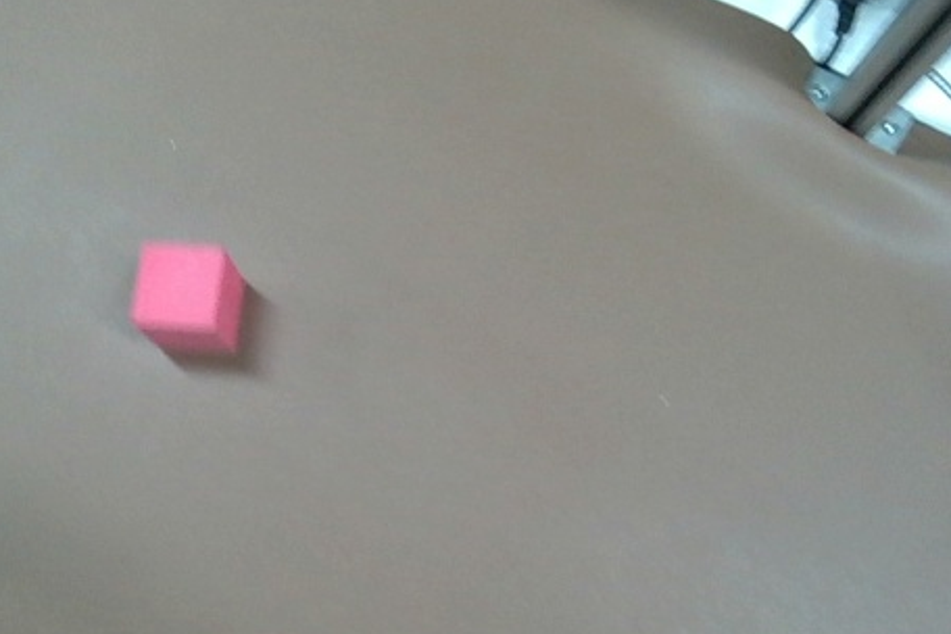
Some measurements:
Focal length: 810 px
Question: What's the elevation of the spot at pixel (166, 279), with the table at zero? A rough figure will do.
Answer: It's 2 in up.

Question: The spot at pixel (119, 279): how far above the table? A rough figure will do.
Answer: It's 0 in up.

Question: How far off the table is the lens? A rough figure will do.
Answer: The camera is at 23 in.

